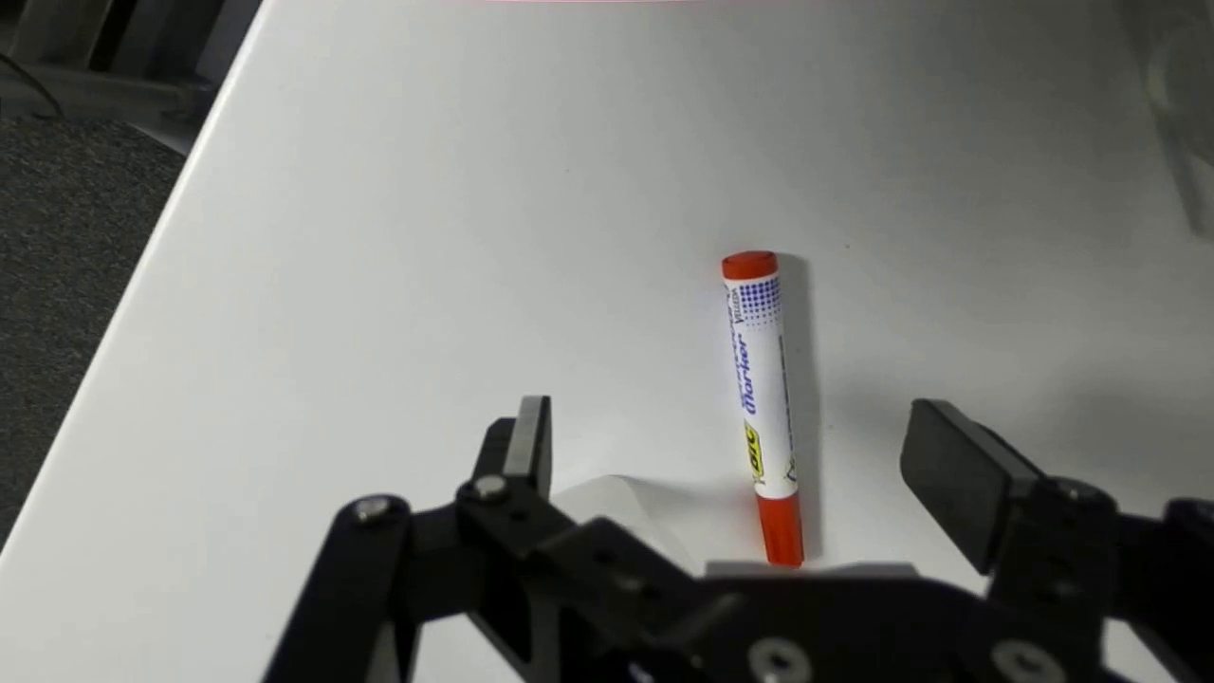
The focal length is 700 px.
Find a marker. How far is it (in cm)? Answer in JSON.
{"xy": [747, 268], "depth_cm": 25.5}
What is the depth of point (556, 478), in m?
0.285
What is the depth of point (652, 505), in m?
0.293
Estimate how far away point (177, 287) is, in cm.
24.8
